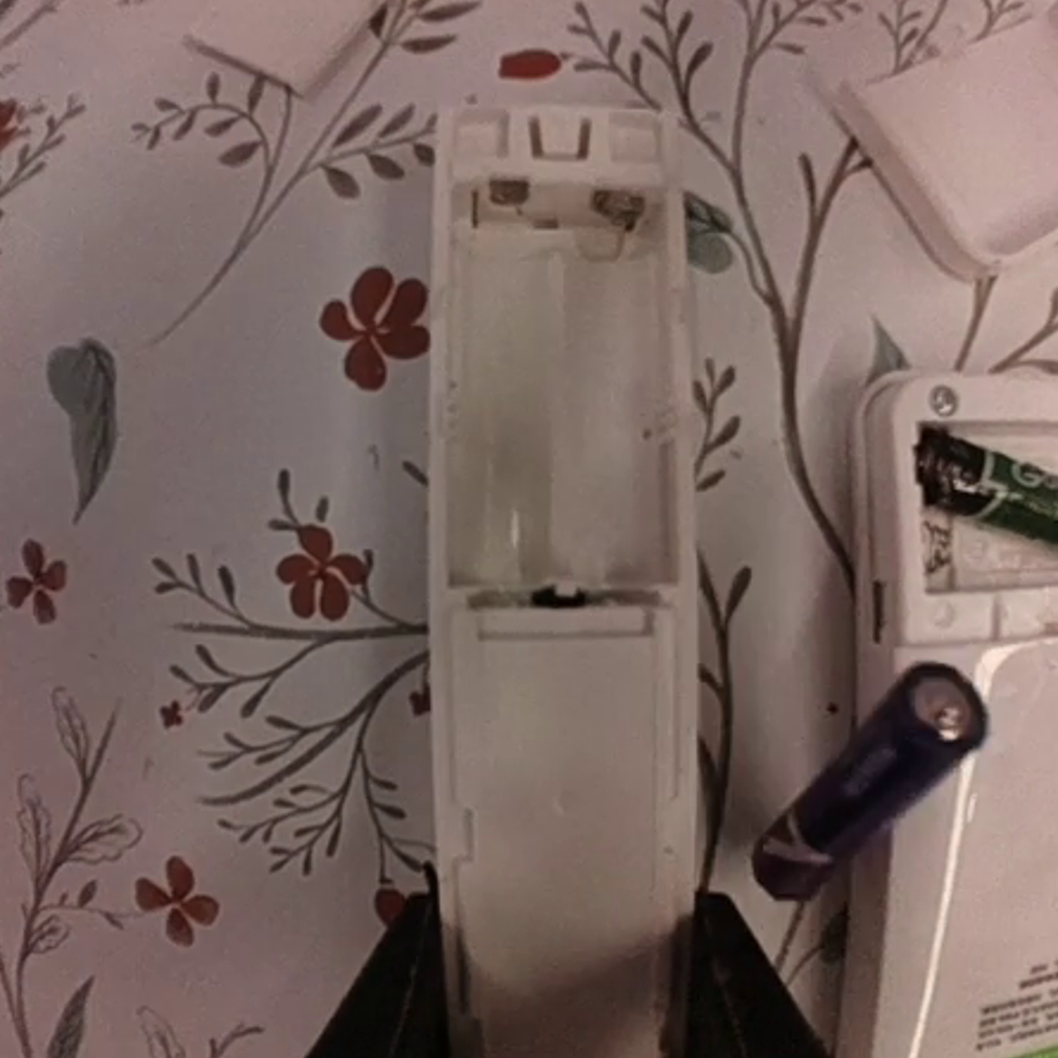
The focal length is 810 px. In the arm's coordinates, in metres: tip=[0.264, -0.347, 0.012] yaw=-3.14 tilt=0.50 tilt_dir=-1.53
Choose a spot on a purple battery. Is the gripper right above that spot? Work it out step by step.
Purple battery: at (930, 721)
Where the gripper would land: (568, 929)
Offset right in the picture ≈ 0.036 m
Offset up in the picture ≈ 0.031 m
Picture right, in the arm's axes = (cos(yaw), sin(yaw)) = (cos(-3.14), sin(-3.14)) = (-1.000, -0.002)
Picture up, in the arm's axes = (-sin(yaw), cos(yaw)) = (0.002, -1.000)
Move = offset right × picture right + offset up × picture up = 0.036 × (-1.000, -0.002) + 0.031 × (0.002, -1.000) = (-0.036, -0.031) m
New position = tip + move = (0.264, -0.347) + (-0.036, -0.031) = (0.228, -0.378) m
Distance to move = √((-0.036)² + (-0.031)²) = 0.048 m
Lined up (within 0.02 m)? 0.048 ≥ 0.02, so no
